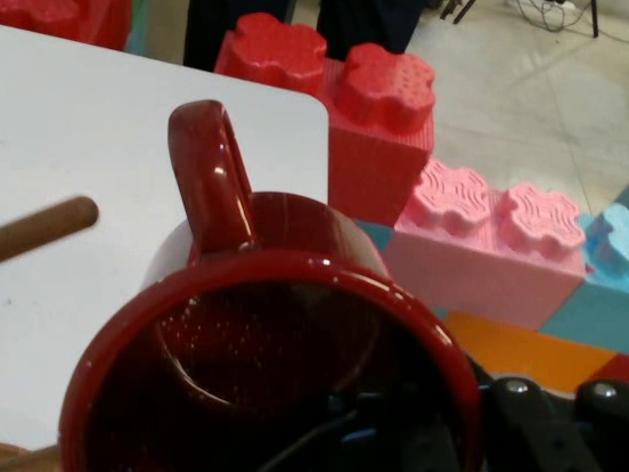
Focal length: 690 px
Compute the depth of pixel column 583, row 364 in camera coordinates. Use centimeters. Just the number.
122.1

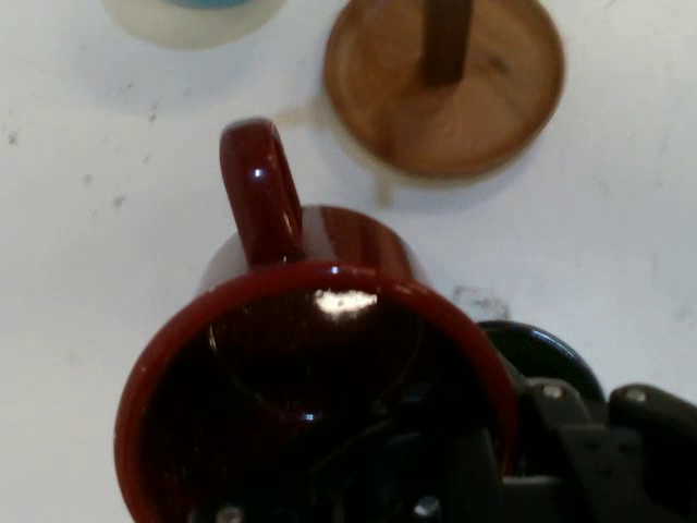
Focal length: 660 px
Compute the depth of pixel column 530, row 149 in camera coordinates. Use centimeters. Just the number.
40.1

